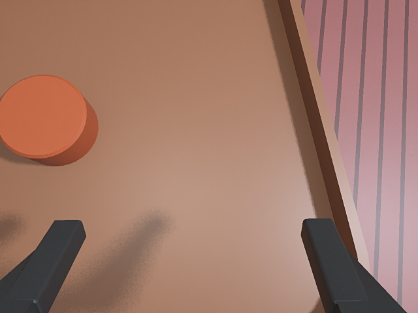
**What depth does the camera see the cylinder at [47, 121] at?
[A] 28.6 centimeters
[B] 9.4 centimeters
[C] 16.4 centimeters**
[C] 16.4 centimeters

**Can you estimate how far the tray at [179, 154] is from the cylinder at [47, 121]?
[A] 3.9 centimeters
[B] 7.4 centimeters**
[B] 7.4 centimeters

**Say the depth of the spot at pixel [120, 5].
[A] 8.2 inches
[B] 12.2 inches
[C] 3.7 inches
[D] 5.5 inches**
[A] 8.2 inches

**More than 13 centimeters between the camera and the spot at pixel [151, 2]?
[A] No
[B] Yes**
[B] Yes

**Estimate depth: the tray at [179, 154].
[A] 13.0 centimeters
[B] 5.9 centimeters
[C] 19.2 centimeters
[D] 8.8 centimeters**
[C] 19.2 centimeters

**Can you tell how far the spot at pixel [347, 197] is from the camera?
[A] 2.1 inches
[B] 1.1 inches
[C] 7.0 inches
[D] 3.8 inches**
[C] 7.0 inches

